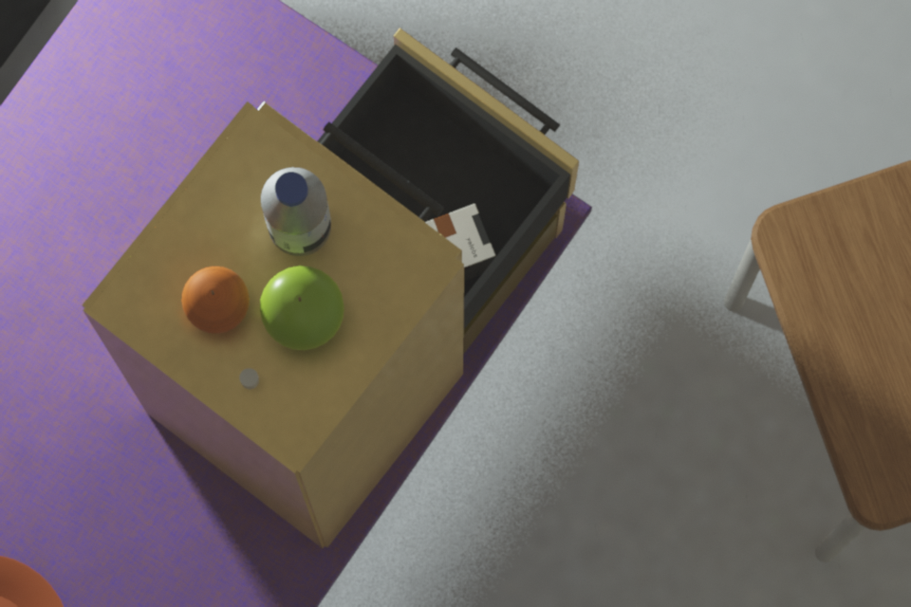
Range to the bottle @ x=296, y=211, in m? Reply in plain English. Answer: The range from the camera to the bottle @ x=296, y=211 is 2.79 meters.
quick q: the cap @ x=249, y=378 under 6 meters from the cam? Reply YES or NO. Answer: YES
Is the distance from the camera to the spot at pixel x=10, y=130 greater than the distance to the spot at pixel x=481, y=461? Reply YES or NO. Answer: NO
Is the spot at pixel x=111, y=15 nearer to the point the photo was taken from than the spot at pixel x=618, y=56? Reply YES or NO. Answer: YES
